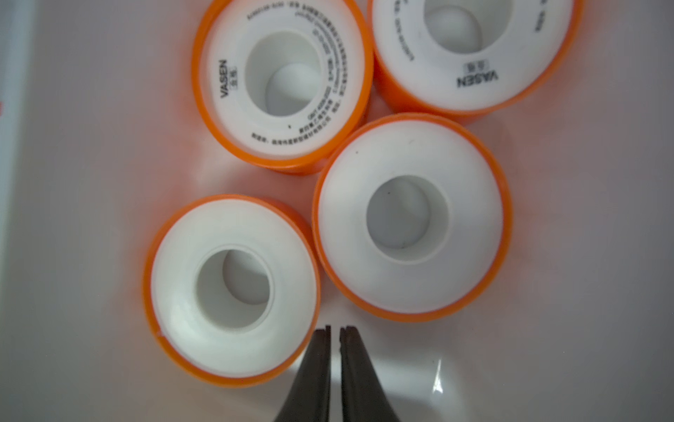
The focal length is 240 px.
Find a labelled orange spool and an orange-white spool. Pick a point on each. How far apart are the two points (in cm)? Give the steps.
Labelled orange spool: pixel (258, 41), depth ≈ 9.3 cm
Orange-white spool: pixel (464, 56), depth ≈ 8.7 cm
Offset across the image ≈ 7.8 cm
Depth offset = 9.3 - 8.7 = 0.6 cm
Distance = sqrt(offset across the image^2 + depth offset^2) = sqrt(7.8^2 + 0.6^2) = 7.8 cm
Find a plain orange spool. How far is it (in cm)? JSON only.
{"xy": [230, 383], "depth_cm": 9.3}
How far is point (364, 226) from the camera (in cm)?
9.1
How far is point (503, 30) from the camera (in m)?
0.086
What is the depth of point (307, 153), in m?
0.092
